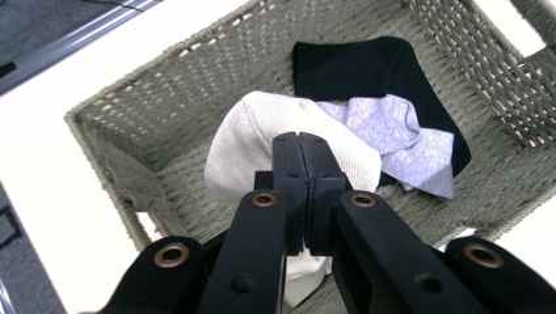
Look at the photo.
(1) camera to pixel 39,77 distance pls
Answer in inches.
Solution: 14.0 in
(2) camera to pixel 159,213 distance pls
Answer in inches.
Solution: 10.2 in
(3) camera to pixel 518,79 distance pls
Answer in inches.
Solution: 11.3 in
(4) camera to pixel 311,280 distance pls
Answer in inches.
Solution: 11.0 in
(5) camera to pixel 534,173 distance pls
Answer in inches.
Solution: 9.8 in
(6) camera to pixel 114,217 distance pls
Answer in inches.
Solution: 12.8 in
